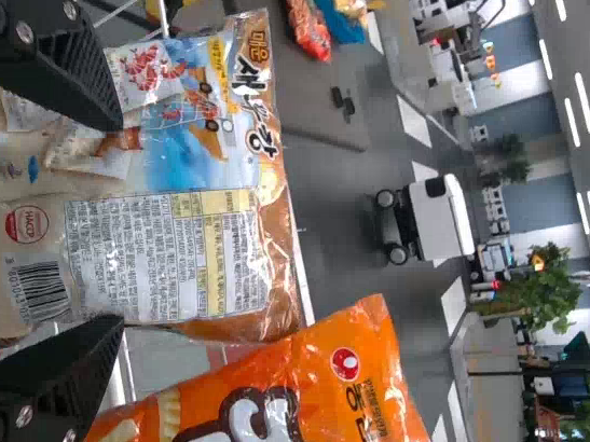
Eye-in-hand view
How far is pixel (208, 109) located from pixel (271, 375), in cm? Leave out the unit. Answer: 13
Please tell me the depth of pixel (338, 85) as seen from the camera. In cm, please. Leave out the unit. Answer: 132
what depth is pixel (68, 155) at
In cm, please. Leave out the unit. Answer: 16
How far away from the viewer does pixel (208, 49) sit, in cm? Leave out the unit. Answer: 20
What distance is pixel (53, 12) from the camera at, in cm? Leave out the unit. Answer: 10
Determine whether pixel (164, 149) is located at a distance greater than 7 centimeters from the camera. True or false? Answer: True.
